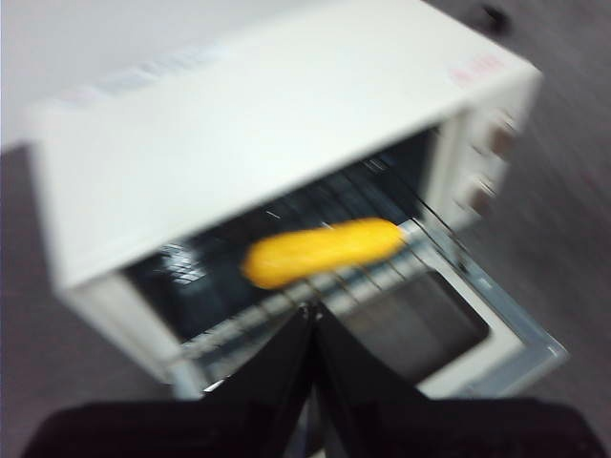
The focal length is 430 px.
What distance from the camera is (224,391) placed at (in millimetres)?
81

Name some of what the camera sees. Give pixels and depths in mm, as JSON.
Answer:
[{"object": "corn", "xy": [324, 250], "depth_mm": 349}]

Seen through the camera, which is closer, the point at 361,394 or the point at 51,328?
the point at 361,394

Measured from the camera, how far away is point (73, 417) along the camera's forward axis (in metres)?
0.055

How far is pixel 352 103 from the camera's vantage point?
324mm

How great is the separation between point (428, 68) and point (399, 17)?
0.085 meters

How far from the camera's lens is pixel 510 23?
2.376 feet

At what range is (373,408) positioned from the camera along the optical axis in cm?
5.8

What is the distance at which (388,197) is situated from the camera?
1.599 feet

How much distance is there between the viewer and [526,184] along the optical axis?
516mm

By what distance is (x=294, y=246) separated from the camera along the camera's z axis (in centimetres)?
34.6

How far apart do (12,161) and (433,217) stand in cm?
64.0

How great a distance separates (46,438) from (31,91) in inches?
29.26

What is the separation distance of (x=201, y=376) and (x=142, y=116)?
242 millimetres

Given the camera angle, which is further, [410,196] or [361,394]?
[410,196]

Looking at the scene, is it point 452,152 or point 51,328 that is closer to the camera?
point 452,152

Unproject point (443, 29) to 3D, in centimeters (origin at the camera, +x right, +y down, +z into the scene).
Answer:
(11.2, -17.2, 37.4)

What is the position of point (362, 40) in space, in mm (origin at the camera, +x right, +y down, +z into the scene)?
(43, -164, 376)
